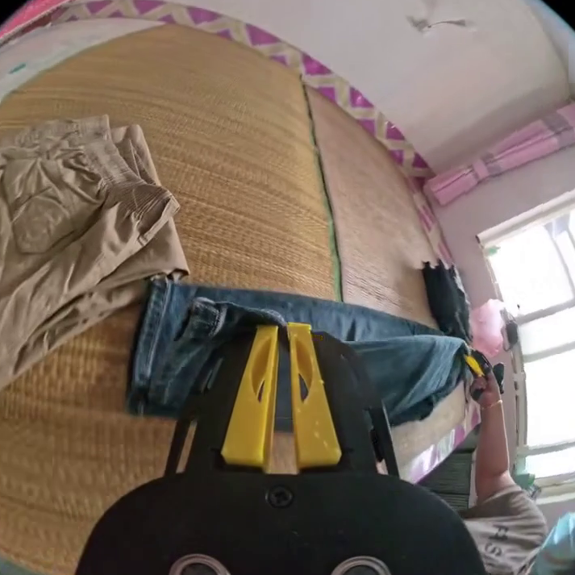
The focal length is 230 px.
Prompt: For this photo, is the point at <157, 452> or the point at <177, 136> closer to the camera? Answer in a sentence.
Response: Between the point at <157, 452> and the point at <177, 136>, the one more in the foreground is the point at <157, 452>.

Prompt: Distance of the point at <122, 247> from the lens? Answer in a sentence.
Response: The depth of the point at <122, 247> is 0.289 m.

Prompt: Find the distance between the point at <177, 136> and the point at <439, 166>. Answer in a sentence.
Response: The distance separating the point at <177, 136> and the point at <439, 166> is roughly 3.048 m.

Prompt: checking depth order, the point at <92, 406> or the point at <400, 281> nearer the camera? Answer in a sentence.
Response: Weighing the point at <92, 406> against the point at <400, 281> for camera distance, the nearer is the point at <92, 406>.

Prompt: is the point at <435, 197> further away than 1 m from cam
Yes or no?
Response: Yes

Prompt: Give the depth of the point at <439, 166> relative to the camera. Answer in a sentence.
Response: The point at <439, 166> is at a depth of 2.307 m.

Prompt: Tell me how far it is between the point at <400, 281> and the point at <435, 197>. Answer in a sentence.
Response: The distance separating the point at <400, 281> and the point at <435, 197> is roughly 2.243 m.

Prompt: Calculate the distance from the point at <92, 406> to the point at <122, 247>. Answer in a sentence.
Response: Between the point at <92, 406> and the point at <122, 247>, the distance is 0.240 m.

